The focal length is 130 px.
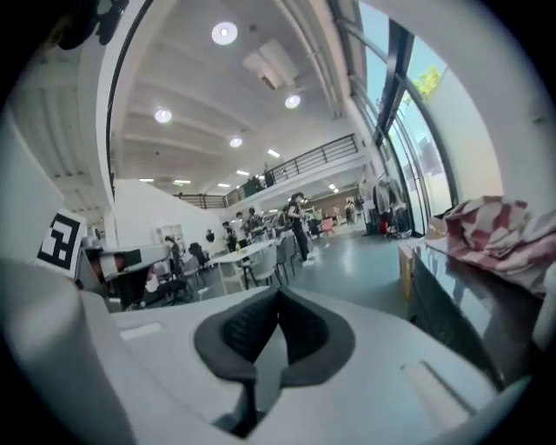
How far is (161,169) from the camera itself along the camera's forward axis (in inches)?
167.86

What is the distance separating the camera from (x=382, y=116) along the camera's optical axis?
175.3cm

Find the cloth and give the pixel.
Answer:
(504,229)

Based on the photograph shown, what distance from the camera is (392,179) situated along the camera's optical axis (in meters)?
2.22

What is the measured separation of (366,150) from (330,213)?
9.155 feet

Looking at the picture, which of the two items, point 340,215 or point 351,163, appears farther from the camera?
point 340,215

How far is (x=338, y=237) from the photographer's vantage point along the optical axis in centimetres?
440.6

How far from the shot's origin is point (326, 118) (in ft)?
13.37

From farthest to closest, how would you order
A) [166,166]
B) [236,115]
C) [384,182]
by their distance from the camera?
[166,166]
[236,115]
[384,182]

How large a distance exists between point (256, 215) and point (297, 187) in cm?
196.2

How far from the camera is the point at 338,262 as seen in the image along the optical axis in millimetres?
2388

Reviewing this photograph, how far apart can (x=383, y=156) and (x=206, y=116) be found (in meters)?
5.45

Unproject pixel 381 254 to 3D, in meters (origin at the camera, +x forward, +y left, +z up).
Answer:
(2.059, -1.923, -0.618)

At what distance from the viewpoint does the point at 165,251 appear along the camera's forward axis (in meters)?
2.62

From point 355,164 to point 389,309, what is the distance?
4.26 metres

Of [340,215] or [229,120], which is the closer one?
[229,120]

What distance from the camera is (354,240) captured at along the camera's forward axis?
11.492 feet

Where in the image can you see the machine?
[460, 305]

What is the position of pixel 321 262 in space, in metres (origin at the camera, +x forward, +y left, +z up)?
(2.709, -0.908, -0.885)
